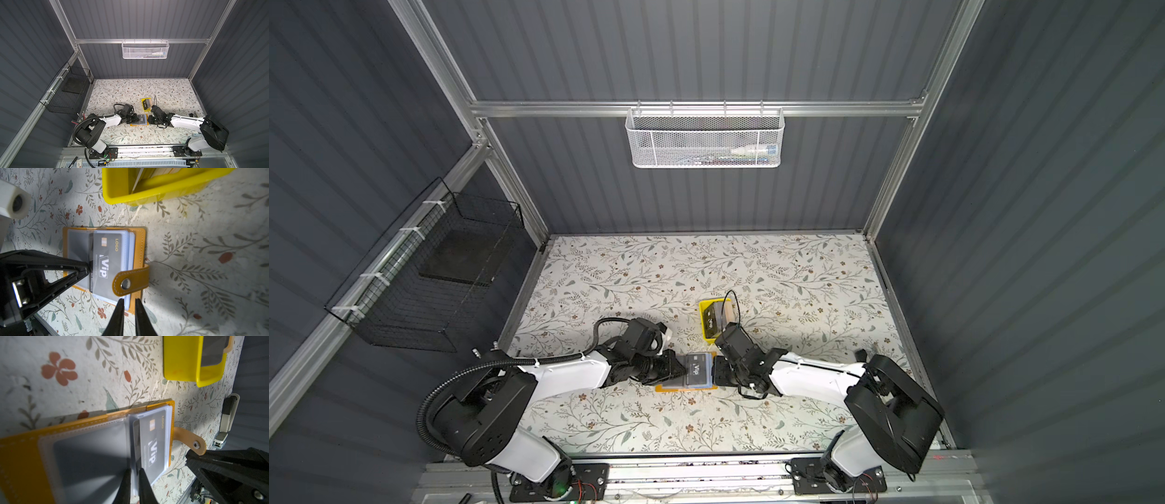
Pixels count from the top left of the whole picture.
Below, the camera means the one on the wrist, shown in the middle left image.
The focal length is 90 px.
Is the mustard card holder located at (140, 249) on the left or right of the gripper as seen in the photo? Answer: right
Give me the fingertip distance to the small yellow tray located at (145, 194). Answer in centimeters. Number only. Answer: 9.4
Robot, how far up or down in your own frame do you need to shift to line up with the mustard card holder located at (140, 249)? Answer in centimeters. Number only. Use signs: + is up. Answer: +3.7
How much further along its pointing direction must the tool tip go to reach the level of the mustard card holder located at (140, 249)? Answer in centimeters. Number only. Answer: 4.0
